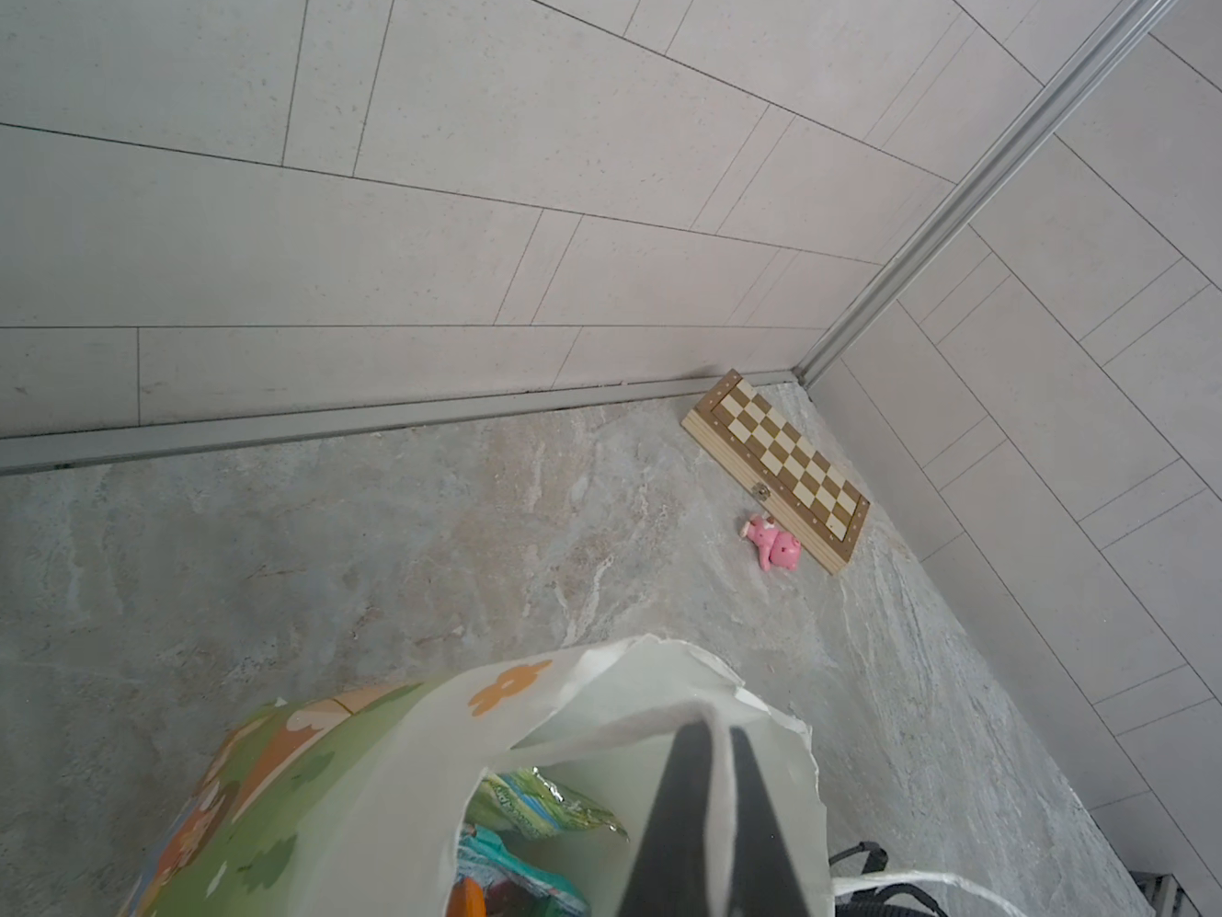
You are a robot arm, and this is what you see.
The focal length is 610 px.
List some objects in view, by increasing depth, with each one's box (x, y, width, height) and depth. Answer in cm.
- pink toy: [740, 514, 62, 57]; 66.7 cm
- wooden chessboard box: [682, 371, 188, 203]; 72.8 cm

